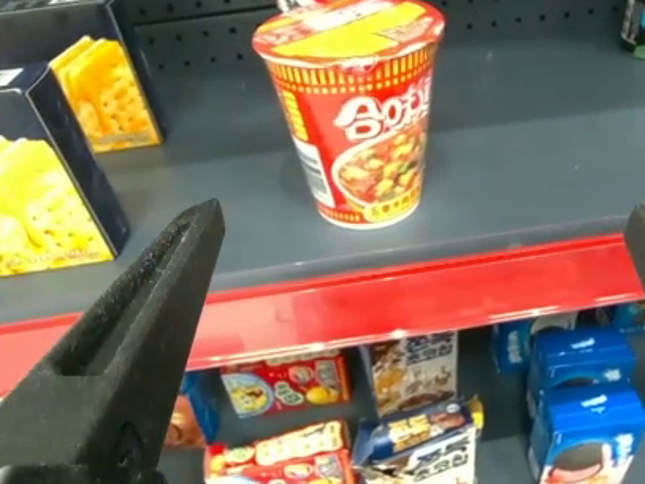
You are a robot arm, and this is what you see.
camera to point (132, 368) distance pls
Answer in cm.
roughly 8.2 centimetres

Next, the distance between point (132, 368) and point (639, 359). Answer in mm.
roughly 758 millimetres

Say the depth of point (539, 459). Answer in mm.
roughly 563 millimetres

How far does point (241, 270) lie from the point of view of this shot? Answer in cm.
roughly 30.3 centimetres

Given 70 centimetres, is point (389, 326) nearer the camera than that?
yes

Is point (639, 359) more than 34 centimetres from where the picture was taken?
yes

